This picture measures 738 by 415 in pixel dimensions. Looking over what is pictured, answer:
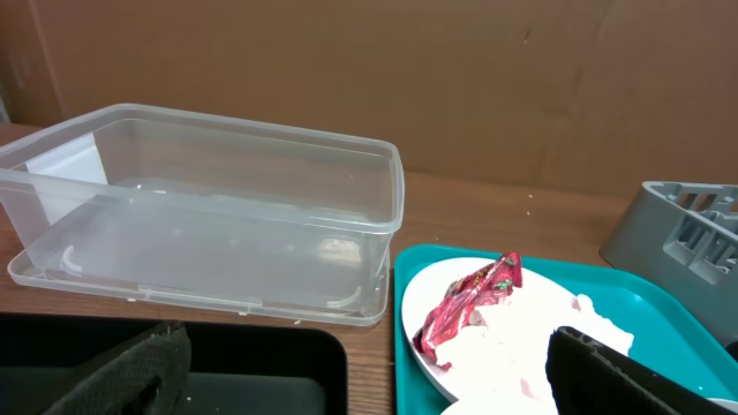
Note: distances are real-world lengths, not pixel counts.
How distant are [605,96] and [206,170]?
58.7 cm

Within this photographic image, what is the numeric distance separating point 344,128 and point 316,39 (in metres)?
0.135

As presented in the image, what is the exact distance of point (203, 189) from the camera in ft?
1.501

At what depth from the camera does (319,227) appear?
0.265m

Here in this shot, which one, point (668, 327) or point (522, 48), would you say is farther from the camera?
point (522, 48)

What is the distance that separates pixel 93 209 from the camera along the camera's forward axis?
0.277 metres

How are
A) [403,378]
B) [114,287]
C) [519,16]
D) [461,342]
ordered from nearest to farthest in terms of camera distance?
[403,378]
[461,342]
[114,287]
[519,16]

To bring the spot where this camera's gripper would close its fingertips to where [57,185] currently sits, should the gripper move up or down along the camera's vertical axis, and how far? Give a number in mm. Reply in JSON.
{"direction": "up", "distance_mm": 51}

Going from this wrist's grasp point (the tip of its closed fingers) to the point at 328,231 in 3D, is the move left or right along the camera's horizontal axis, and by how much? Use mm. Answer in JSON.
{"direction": "left", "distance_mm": 29}

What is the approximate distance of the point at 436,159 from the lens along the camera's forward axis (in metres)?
0.622

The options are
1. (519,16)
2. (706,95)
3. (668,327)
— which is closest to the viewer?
(668,327)

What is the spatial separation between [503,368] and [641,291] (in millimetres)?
238

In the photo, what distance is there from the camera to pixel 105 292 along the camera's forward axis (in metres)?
0.305

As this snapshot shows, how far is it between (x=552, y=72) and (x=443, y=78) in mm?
163

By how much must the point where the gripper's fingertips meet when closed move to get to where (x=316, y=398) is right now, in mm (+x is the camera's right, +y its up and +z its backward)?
(-36, -97, -161)

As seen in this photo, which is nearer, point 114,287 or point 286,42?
point 114,287

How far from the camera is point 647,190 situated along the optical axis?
42.7cm

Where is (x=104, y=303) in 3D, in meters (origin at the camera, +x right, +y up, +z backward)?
(-0.216, -0.077, -0.301)

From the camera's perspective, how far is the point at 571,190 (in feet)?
2.146

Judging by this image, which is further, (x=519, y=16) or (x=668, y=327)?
(x=519, y=16)

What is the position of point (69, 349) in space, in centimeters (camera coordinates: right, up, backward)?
(-19.5, -9.2, -24.1)

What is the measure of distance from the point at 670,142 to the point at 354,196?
54.7 centimetres

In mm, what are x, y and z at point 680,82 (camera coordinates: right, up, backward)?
(473, 192, -564)

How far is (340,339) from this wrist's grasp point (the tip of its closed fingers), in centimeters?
22.5

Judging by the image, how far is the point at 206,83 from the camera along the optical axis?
558mm

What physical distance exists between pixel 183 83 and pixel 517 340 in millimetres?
557

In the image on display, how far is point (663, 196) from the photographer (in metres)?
0.413
